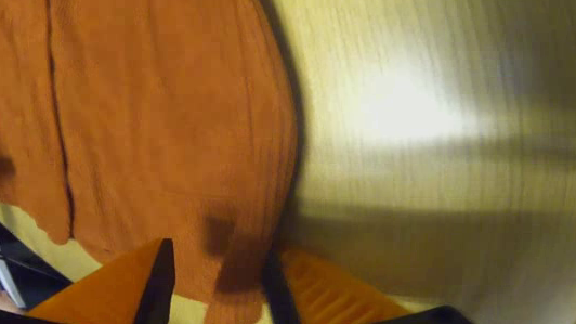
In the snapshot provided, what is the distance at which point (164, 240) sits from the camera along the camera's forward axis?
0.484ft

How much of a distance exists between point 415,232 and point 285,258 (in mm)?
53

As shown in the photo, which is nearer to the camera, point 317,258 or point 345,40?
point 345,40

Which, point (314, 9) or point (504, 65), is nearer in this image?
point (504, 65)

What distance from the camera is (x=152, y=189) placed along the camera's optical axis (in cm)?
18.3

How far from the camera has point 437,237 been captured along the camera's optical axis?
124 mm

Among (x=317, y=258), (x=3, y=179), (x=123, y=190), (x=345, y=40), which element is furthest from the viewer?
(x=3, y=179)

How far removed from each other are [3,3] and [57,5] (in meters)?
0.186

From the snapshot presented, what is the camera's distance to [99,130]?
0.649 feet

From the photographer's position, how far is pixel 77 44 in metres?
0.191

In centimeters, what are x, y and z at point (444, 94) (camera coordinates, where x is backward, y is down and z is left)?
(-11.0, -2.3, -5.5)

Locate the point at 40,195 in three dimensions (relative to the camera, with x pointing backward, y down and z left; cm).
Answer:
(-27.3, 4.9, 23.1)

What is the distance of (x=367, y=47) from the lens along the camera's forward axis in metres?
0.118

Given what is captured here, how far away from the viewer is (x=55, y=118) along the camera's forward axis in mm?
225

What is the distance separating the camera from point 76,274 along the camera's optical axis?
29.3cm

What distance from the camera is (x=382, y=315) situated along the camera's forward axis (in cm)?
9.2

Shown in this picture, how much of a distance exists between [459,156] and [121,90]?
174mm

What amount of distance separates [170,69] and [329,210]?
4.15 inches

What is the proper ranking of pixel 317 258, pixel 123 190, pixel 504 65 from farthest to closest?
pixel 123 190 > pixel 317 258 > pixel 504 65

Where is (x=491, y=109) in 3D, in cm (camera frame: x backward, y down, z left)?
(-10.3, -1.5, -7.0)

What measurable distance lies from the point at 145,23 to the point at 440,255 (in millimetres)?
186

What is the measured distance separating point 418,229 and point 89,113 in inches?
8.04

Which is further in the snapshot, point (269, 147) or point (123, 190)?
point (123, 190)
